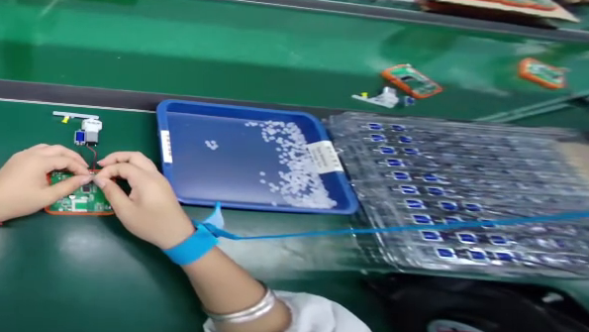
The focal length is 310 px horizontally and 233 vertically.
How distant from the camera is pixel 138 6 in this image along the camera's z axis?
19.91 inches

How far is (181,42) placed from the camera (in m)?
0.51

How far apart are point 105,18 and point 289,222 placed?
536 mm

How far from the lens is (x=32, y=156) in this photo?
217 millimetres

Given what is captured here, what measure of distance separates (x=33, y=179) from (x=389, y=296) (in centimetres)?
38.5

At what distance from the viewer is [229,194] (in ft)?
1.33

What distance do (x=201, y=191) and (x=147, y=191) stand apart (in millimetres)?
105

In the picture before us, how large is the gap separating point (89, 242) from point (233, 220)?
0.17 meters

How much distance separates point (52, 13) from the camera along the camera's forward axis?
51.7 centimetres

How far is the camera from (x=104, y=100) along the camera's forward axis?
1.152ft

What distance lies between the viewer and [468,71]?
2923 millimetres

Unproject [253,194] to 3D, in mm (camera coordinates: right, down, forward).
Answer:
(-34, 46, 426)

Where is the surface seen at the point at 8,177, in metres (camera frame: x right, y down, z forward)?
(-0.203, 0.025, 0.202)

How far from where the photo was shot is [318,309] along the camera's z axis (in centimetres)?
33.6

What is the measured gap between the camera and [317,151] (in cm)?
50.9

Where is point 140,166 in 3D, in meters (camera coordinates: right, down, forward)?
(-0.117, 0.008, 0.297)
